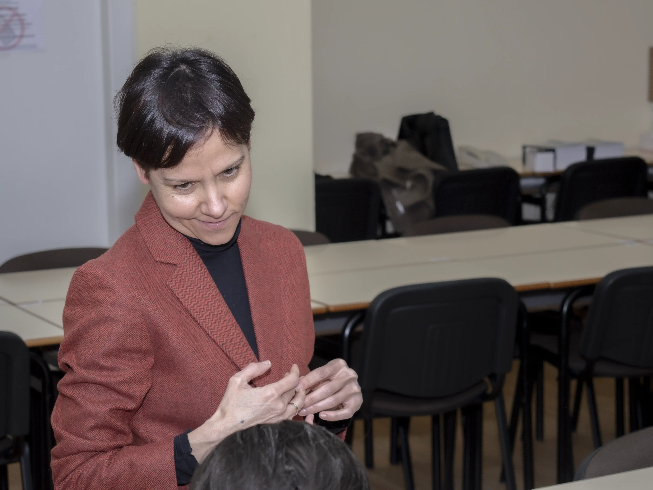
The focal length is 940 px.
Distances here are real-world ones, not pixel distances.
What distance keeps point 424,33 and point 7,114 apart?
319 cm

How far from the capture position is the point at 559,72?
6906 millimetres

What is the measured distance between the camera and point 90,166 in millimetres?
4370

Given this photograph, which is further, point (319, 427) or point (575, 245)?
point (575, 245)

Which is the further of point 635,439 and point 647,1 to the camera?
point 647,1

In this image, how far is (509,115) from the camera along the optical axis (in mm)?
6746

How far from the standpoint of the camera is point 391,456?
3.75 m

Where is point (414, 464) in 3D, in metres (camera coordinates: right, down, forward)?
(0.35, 0.88, 3.77)

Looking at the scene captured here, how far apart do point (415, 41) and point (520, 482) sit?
12.0 ft

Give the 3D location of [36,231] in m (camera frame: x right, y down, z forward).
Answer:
(-1.34, -0.06, 4.34)

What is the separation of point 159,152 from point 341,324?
2.07 m

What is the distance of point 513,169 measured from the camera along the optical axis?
5.32 meters

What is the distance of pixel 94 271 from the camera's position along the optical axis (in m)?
1.25

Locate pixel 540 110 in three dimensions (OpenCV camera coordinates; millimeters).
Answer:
(1554, -975, 6864)

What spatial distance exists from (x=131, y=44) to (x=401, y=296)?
2.03 metres

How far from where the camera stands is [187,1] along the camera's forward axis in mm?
3994

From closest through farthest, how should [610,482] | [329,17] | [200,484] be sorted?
1. [200,484]
2. [610,482]
3. [329,17]

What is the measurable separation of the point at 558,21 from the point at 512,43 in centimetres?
43

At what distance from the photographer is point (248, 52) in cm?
416

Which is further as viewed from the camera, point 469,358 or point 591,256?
point 591,256

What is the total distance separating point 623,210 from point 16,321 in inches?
117

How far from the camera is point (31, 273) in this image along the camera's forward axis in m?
3.45

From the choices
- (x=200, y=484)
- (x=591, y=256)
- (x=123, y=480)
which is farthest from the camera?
(x=591, y=256)
